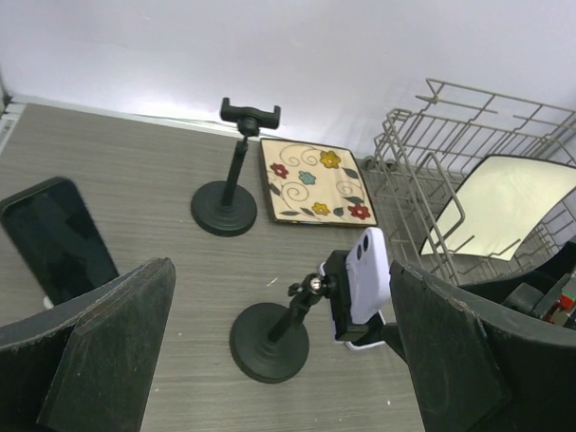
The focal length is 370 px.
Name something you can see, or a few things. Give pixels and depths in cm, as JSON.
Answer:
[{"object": "cream square mat", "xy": [312, 181], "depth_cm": 73.5}, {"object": "matte black round-based phone stand", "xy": [269, 342], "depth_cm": 50.2}, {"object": "grey tabletop", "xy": [128, 153], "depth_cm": 65.4}]

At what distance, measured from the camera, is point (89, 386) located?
8.5 cm

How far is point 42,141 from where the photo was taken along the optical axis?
61.3 centimetres

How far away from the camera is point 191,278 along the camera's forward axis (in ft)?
1.784

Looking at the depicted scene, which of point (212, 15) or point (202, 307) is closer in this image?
point (202, 307)

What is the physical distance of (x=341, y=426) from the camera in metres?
0.478

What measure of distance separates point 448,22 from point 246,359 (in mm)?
661

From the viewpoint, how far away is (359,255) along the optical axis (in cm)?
36.1

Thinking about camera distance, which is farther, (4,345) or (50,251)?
(50,251)

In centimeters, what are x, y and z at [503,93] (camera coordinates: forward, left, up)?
(79.8, -46.6, 26.5)

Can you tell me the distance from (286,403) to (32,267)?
33.5 centimetres

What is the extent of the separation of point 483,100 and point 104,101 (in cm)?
76.9

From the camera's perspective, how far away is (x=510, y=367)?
0.070 m

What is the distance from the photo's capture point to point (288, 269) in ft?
1.986

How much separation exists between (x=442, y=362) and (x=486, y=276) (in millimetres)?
727

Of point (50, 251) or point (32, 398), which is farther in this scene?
point (50, 251)

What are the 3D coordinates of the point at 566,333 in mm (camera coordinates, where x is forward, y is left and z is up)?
(74, -57, -24)

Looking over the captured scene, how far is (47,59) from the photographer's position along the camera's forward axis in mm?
646
